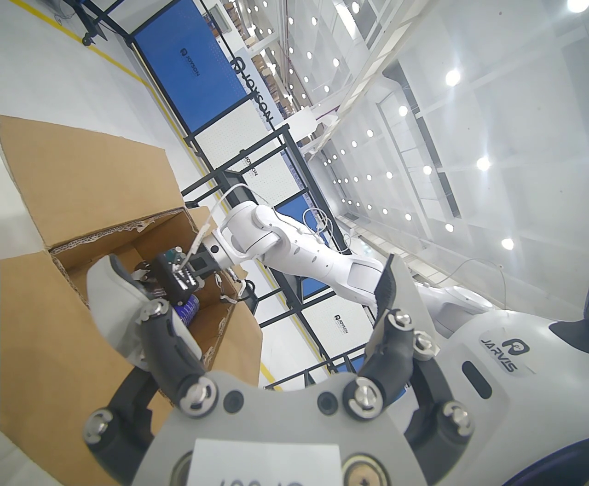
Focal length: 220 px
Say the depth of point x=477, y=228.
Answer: Approx. 468.1cm
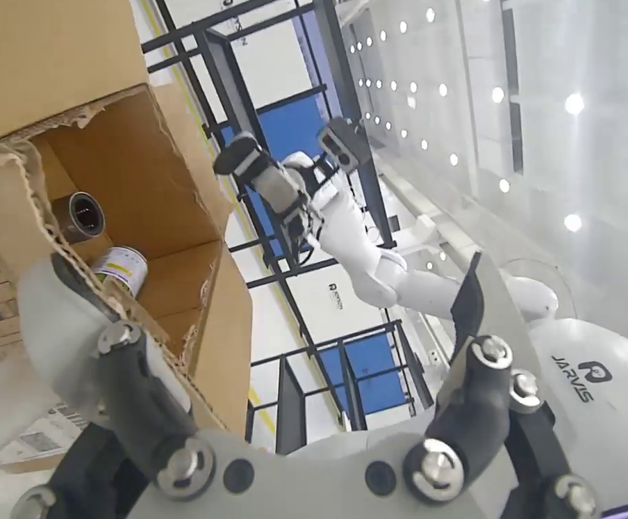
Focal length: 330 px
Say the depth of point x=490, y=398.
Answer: Approx. 7.3cm
